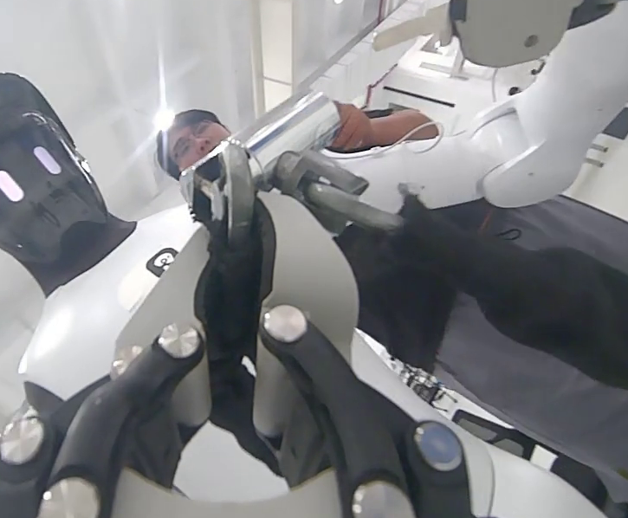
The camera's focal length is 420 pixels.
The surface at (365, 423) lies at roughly 7.2 cm from the camera.
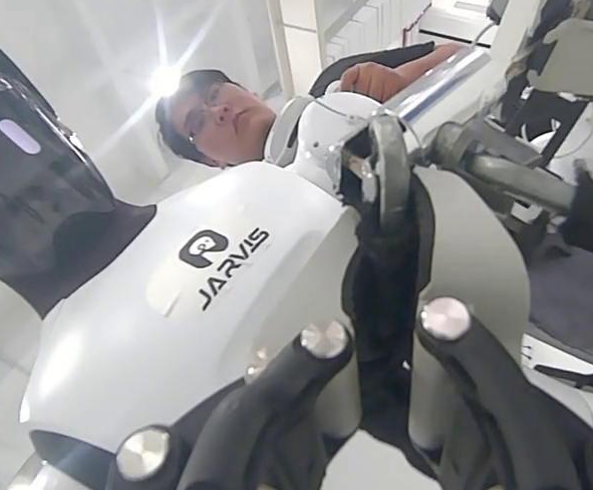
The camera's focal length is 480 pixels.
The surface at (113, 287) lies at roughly 37.8 cm from the camera.
